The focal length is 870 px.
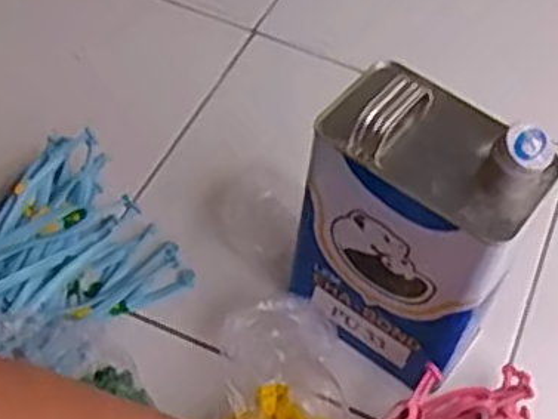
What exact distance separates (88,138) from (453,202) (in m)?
0.355

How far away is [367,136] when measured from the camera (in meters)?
0.618

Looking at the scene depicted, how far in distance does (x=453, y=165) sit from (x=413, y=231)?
0.057m

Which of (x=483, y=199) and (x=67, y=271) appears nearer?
(x=483, y=199)

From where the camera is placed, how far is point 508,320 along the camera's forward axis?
813mm

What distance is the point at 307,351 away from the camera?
2.429 ft

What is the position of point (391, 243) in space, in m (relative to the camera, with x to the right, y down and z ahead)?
(0.085, 0.026, 0.654)

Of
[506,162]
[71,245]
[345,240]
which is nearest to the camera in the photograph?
[506,162]

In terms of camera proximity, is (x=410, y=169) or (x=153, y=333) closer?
(x=410, y=169)

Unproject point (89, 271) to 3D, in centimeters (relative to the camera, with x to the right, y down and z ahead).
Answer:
(-17.0, 5.6, 79.0)

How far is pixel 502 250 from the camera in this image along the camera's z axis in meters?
0.641

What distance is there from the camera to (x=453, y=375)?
778 millimetres

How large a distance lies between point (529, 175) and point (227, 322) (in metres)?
0.293

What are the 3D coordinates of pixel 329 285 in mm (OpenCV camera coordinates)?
(43, 64, 741)

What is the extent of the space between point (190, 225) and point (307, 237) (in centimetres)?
15.0

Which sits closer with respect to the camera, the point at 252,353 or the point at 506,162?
the point at 506,162

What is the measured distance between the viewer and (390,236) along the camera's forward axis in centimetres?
65.2

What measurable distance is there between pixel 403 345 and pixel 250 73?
1.316 ft

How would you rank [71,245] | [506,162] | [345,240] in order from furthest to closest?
[71,245] → [345,240] → [506,162]

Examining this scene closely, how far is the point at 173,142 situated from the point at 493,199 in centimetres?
40.3

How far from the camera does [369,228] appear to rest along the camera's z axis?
658mm

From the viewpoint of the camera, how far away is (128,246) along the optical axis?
2.663 feet

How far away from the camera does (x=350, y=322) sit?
761mm
